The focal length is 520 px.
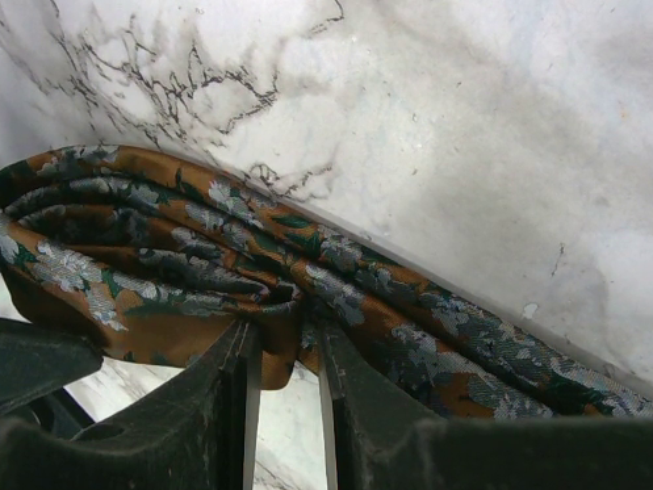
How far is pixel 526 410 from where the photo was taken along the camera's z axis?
0.11 m

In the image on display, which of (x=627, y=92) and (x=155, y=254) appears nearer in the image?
(x=627, y=92)

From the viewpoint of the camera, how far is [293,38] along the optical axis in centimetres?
12.6

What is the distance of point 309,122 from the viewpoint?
0.13 m

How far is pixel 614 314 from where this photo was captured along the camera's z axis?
0.11m

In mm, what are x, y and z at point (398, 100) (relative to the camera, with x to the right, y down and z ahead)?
(16, -32, 118)

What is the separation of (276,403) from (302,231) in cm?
7.5

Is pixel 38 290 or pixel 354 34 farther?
pixel 38 290

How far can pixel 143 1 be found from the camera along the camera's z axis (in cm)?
14.6

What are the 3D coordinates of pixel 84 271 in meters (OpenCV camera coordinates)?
(-0.065, 0.007, 0.135)

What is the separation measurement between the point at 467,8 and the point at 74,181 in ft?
0.40

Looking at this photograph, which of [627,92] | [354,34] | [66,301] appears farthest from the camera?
[66,301]

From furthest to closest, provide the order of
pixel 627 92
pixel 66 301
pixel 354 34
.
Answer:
pixel 66 301 > pixel 354 34 > pixel 627 92

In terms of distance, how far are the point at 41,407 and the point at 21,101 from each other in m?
0.19

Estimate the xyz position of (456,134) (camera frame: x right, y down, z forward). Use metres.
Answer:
(0.028, -0.024, 0.113)

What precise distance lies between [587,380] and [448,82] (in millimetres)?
70

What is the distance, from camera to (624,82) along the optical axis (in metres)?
0.09

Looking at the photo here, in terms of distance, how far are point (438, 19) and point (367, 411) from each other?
0.258 ft

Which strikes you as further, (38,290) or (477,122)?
(38,290)

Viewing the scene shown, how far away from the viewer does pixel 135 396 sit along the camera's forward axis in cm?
23.8

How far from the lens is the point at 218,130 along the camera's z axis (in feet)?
0.49

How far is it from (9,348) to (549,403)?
0.13 metres

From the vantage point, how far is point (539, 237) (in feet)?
0.37
